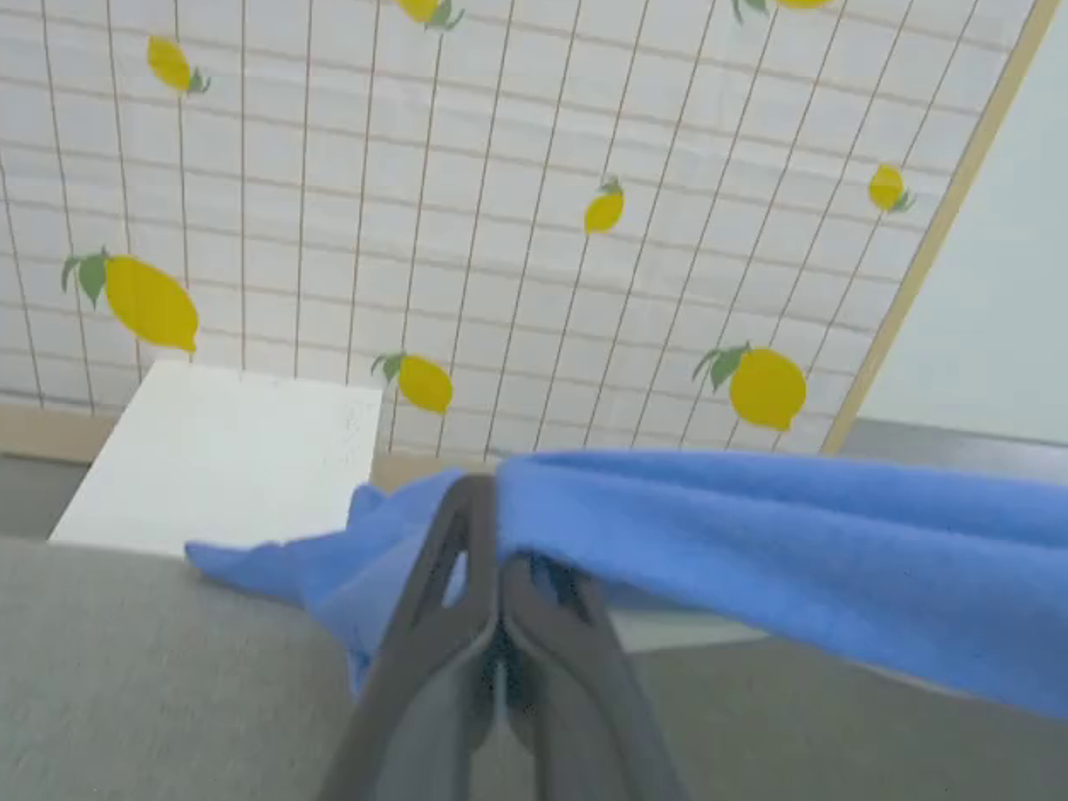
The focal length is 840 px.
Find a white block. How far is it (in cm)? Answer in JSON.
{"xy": [222, 455], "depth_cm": 71.7}
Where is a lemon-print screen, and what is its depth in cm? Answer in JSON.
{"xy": [230, 116], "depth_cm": 67.2}
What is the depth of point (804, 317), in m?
0.78
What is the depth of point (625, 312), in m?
0.78
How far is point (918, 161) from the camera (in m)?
0.69
